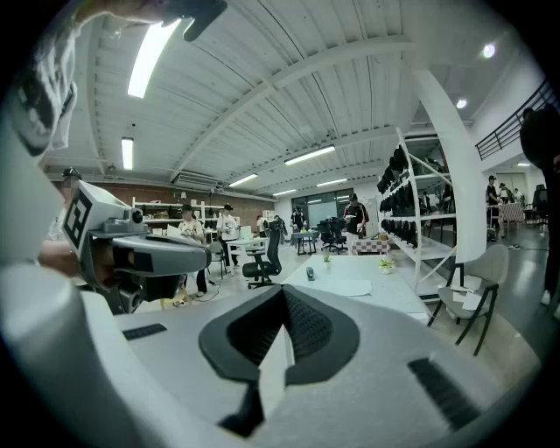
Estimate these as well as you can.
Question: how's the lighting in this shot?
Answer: bright, lit by overhead strip lights

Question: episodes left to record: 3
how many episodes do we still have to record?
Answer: There are 3 episodes left to record.

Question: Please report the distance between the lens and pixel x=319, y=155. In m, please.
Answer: The distance between the camera and pixel x=319, y=155 comes out to 3.40 m.

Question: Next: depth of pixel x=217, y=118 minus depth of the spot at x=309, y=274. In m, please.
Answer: The range offset of pixel x=217, y=118 beyond the spot at x=309, y=274 is 1.08 m.

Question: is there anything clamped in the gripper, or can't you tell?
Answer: can't tell for sure from this view

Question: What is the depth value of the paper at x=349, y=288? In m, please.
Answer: The camera is separated from the paper at x=349, y=288 by 0.53 m.

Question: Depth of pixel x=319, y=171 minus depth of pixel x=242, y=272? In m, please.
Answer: Compared with pixel x=242, y=272, pixel x=319, y=171 is farther from the lens by 2.80 m.

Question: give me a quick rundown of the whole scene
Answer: A fisheye view of a large, open indoor workspace with a white beamed ceiling and several people standing around. There's a pale table in the middle, office chairs, and a white shelving rack holding dark items on the right. Grey and black hardware fills the foreground.

